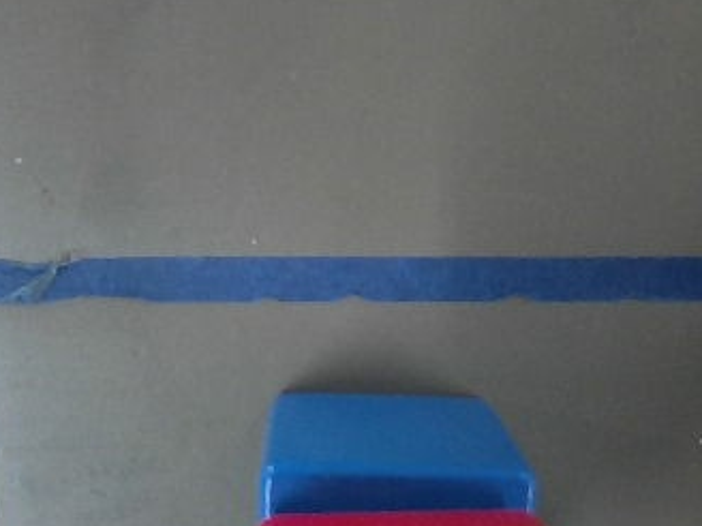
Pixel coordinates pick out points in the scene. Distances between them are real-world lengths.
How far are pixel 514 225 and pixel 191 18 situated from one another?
80mm

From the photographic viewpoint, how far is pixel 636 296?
0.219 metres

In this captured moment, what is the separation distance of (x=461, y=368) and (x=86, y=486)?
0.089 metres

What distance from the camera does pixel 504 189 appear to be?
216 millimetres

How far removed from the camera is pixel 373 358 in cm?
22.0

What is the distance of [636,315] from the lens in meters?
0.220

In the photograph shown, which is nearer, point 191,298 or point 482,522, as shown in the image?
point 482,522

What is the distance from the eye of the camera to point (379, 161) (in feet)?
0.702

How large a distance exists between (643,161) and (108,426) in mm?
130

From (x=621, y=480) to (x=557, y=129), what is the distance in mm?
81

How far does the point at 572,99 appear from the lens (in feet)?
0.700

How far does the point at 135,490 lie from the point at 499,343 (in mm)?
89

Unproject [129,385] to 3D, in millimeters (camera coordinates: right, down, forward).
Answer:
(-49, 27, 219)

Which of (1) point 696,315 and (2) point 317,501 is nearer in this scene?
(2) point 317,501

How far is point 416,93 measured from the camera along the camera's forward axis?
0.212 metres

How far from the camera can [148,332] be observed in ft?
0.713

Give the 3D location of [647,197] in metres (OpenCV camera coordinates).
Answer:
(0.064, -0.014, 0.217)

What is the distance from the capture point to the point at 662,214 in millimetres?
217

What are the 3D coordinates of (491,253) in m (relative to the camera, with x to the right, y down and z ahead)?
(0.030, -0.002, 0.217)

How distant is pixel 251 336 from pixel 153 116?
5.1 cm
